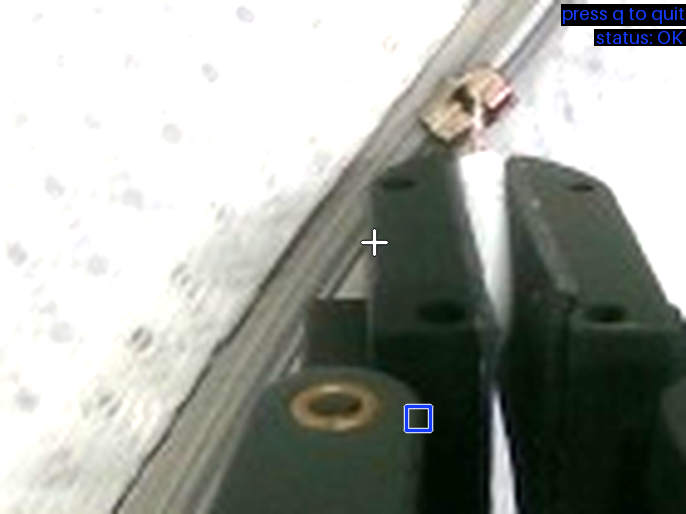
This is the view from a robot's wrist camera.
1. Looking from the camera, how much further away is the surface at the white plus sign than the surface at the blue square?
2.3 cm
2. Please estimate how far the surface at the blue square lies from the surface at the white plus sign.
2.6 cm
